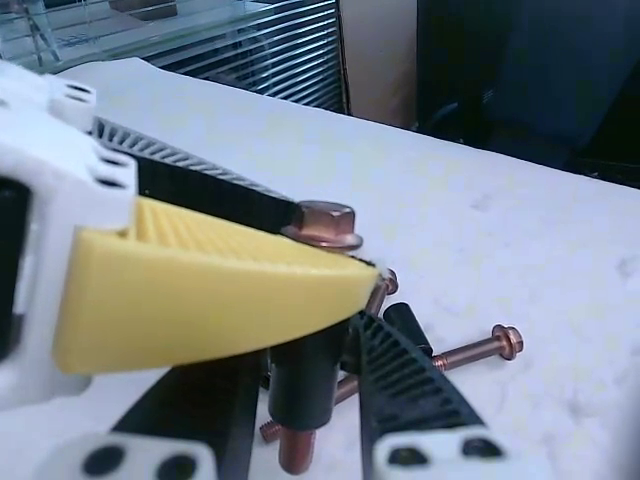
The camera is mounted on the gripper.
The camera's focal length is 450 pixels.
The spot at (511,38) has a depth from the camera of 43.7 centimetres.
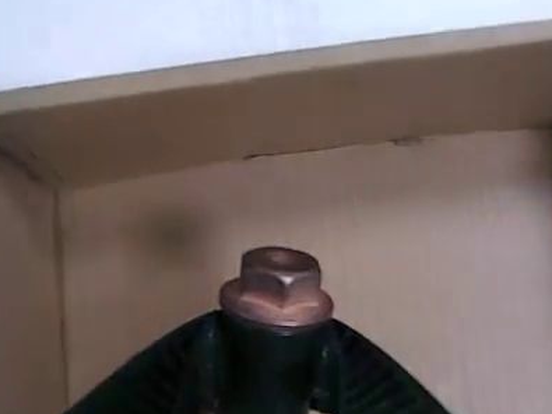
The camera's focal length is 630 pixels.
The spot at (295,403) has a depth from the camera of 12.1 centimetres.
